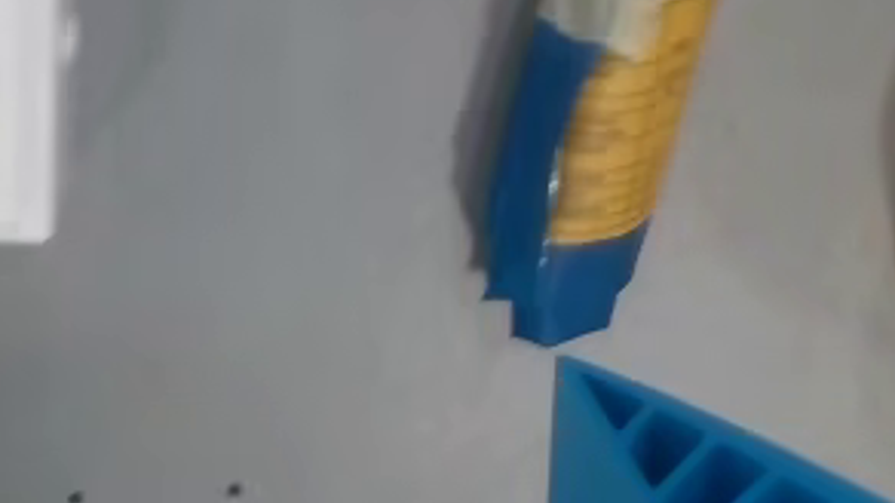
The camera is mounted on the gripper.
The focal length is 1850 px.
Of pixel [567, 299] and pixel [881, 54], pixel [567, 299] is higher.
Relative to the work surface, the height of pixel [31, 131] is 49mm.
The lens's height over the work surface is 372mm.
